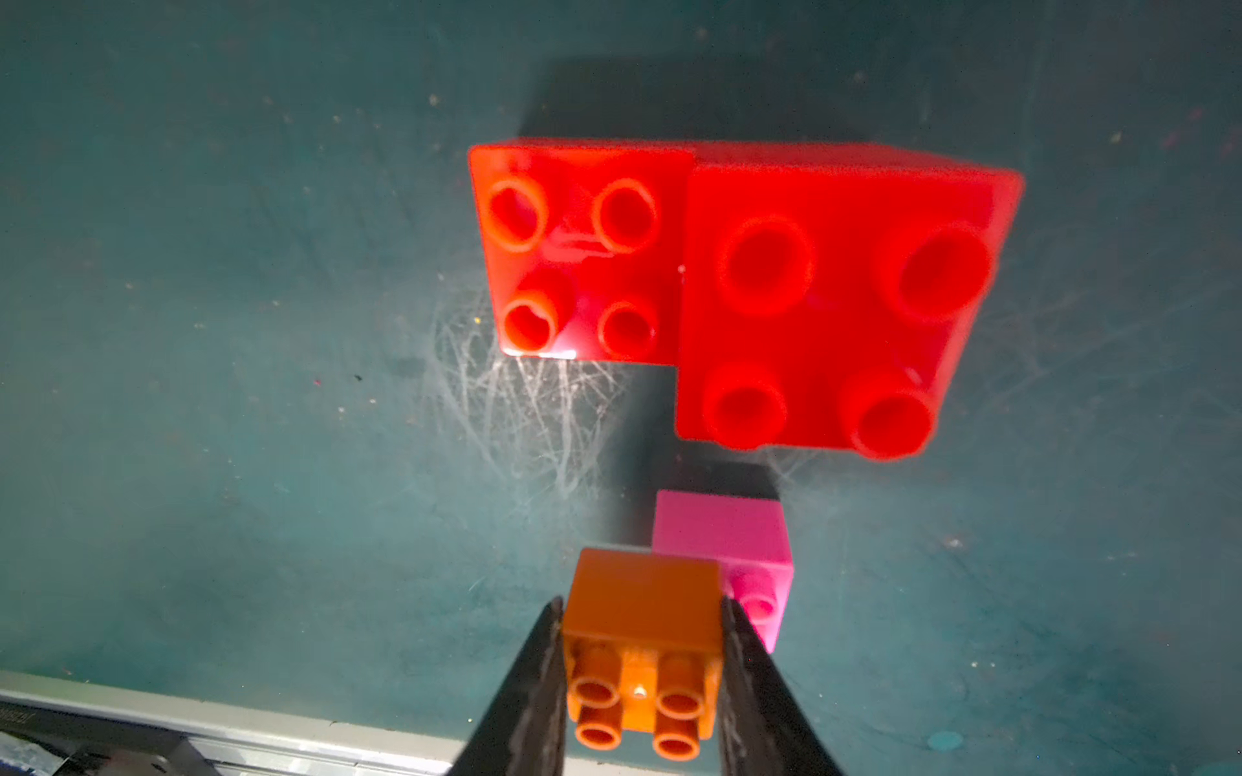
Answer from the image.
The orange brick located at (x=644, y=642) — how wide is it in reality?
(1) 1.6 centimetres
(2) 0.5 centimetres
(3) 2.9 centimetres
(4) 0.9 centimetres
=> 3
